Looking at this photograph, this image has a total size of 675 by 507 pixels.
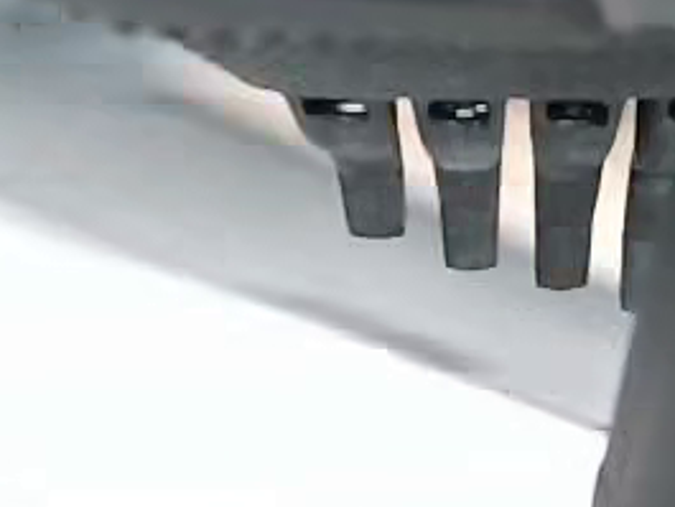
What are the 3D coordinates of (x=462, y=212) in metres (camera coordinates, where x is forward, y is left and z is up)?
(0.143, -0.023, 0.008)

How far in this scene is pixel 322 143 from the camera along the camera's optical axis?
120mm

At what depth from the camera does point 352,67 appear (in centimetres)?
8.0

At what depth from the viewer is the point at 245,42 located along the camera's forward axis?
7.3cm

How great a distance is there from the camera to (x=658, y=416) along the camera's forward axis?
0.07 metres

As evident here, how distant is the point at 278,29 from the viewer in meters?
0.07

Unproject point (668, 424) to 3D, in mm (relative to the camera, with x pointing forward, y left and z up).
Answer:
(64, -29, -15)

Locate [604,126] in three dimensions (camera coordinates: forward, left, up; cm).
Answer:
(10.1, -3.6, 1.7)

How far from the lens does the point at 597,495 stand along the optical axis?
0.08m

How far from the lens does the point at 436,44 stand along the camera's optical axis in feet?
0.22

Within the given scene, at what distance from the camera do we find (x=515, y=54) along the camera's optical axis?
69 millimetres

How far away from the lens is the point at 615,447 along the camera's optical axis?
0.246ft
